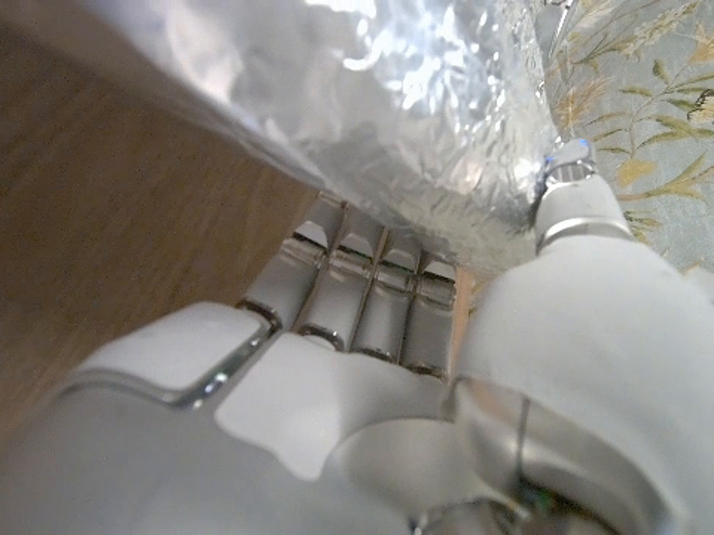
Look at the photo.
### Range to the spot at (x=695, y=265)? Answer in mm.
319 millimetres

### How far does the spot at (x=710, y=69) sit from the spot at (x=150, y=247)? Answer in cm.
66.0 centimetres

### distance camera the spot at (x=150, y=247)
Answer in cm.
16.5 centimetres

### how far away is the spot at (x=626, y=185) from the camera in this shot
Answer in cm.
40.8 centimetres

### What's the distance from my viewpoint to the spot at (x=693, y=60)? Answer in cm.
41.9 centimetres

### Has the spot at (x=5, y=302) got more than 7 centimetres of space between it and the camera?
Yes

